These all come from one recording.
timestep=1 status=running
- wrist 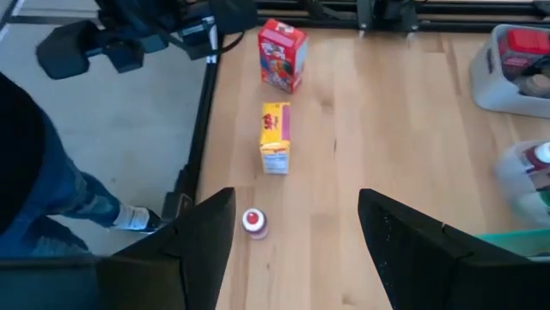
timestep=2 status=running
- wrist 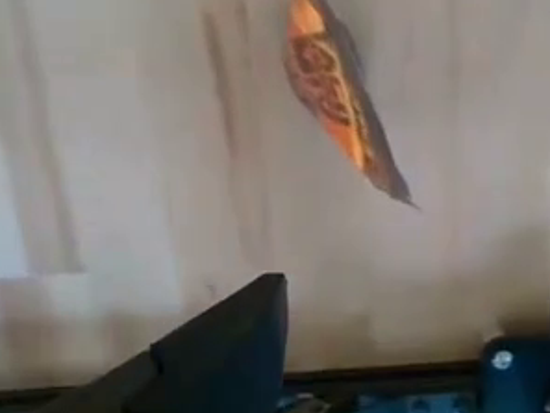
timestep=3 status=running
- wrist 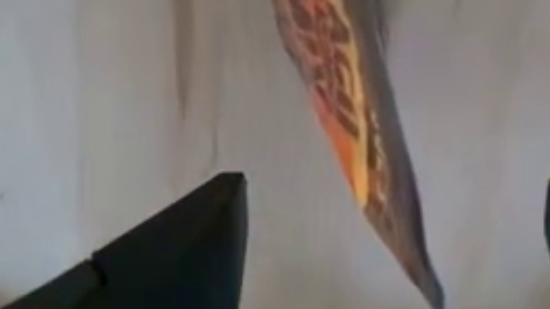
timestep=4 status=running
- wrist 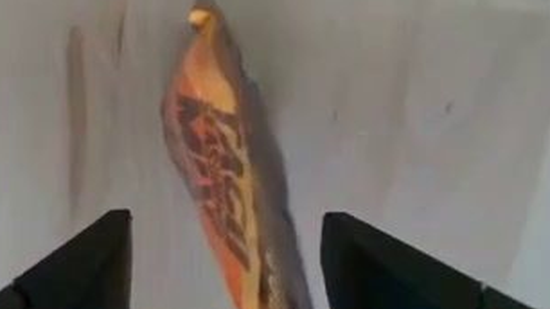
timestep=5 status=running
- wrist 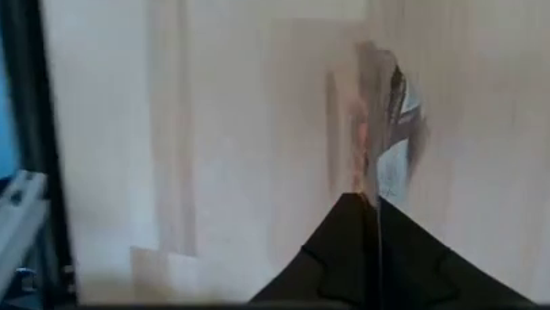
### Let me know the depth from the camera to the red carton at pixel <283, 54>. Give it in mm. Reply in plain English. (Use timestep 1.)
Somewhere near 463 millimeters.

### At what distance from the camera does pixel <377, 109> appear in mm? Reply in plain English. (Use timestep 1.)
533 millimeters, roughly.

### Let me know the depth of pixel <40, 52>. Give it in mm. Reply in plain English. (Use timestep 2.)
Looks like 286 millimeters.

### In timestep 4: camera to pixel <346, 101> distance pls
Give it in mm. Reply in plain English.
About 197 millimeters from the camera.

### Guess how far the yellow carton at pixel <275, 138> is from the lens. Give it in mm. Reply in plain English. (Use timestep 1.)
Roughly 375 millimeters from the viewpoint.

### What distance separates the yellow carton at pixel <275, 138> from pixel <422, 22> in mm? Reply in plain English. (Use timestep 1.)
I'd say 472 millimeters.

